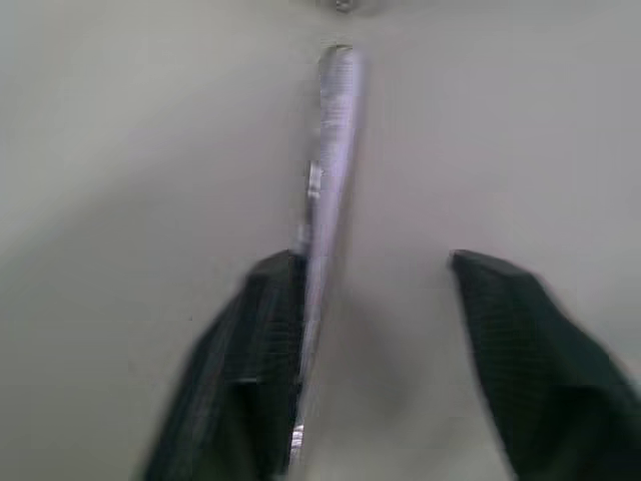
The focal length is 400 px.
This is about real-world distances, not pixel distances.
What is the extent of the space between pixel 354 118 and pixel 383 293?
0.167 ft

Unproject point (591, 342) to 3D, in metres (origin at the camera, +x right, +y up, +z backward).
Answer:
(0.046, -0.017, -0.064)

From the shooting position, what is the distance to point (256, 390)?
60 mm

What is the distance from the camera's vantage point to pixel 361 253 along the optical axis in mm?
103

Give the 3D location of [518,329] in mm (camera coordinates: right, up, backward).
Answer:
(37, -16, -71)

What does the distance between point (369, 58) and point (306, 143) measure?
36mm

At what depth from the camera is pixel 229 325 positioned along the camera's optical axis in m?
0.068

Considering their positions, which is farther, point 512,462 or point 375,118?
point 375,118

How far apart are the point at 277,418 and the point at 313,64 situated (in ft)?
0.335

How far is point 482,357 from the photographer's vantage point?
81 millimetres

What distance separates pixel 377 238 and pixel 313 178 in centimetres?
2.4

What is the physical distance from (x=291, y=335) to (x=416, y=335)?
0.034 meters

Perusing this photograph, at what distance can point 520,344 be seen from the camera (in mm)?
70

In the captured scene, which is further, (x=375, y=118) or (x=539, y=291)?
(x=375, y=118)

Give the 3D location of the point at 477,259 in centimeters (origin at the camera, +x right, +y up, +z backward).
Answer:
(3.6, -0.4, -8.8)

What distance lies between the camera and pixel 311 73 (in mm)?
122

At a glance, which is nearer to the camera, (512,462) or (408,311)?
(512,462)

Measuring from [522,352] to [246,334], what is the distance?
49 mm

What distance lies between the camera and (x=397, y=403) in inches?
3.48

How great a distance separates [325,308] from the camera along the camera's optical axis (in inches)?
3.85

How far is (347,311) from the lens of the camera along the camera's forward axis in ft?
0.321
